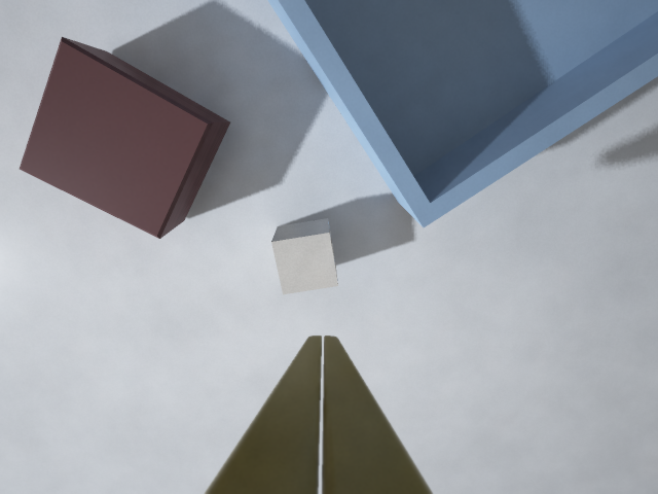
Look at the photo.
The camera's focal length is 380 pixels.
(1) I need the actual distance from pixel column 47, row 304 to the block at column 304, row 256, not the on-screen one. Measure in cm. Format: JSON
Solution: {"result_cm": 14.9}
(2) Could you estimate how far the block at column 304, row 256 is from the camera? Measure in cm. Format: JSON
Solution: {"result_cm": 17.5}
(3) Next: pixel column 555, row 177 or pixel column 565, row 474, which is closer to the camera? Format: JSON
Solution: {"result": "pixel column 555, row 177"}
